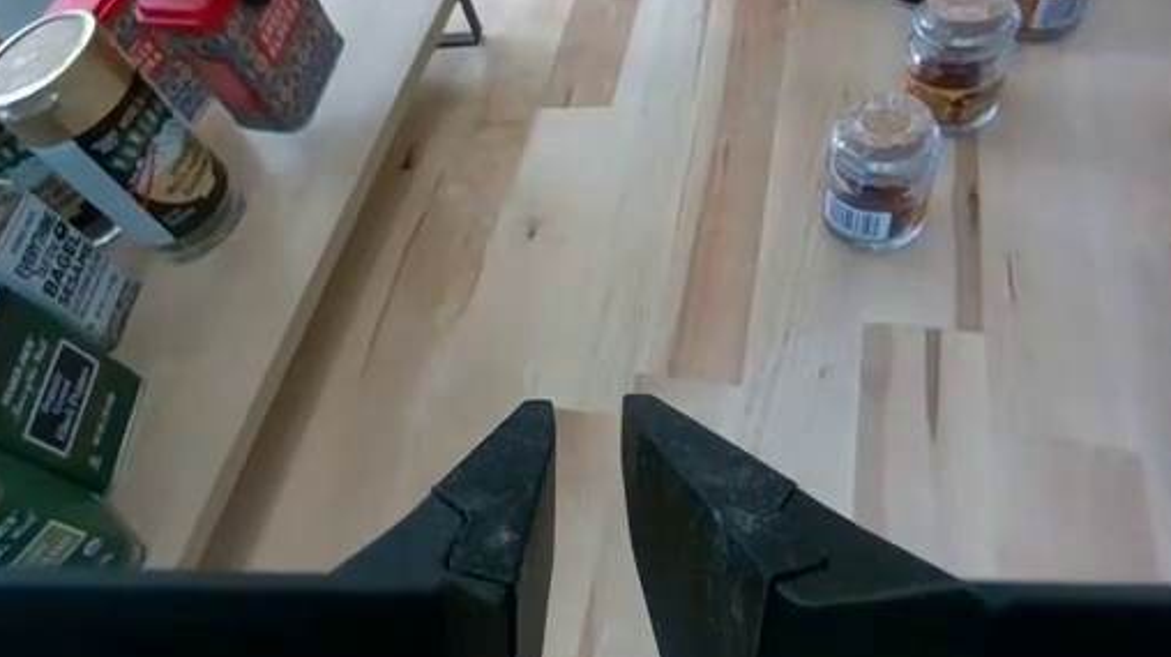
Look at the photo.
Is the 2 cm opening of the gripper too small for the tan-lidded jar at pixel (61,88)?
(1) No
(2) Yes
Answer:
2
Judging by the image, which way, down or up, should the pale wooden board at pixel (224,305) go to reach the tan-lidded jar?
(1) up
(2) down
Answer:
1
